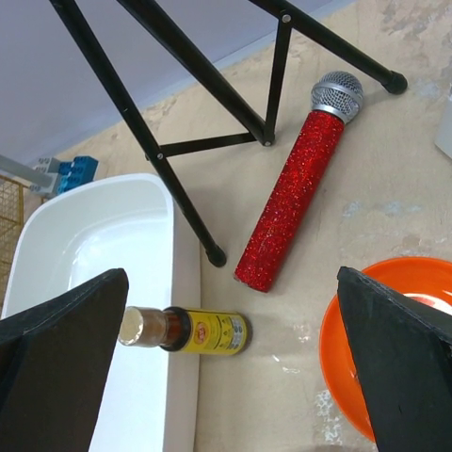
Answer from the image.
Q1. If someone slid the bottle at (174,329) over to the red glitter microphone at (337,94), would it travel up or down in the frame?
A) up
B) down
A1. A)

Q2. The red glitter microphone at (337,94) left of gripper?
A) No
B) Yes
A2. A)

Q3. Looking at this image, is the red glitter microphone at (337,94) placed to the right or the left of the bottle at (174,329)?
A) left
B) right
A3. B)

